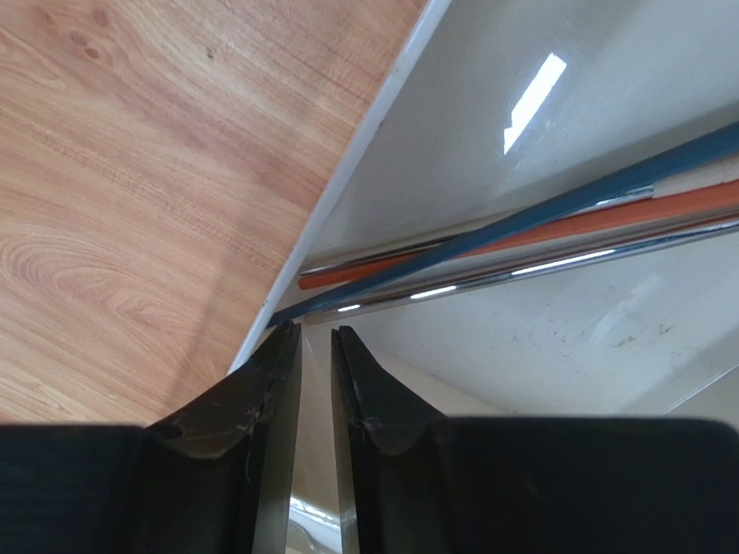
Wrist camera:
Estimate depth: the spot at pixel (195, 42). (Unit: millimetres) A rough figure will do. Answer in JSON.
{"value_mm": 144}
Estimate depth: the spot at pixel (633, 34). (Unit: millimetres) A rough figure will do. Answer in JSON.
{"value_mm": 132}
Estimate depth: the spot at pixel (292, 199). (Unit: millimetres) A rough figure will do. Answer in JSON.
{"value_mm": 170}
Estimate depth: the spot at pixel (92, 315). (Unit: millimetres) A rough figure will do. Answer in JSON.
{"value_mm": 213}
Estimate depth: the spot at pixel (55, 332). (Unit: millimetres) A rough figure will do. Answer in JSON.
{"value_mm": 223}
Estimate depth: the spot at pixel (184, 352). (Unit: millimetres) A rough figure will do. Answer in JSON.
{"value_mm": 219}
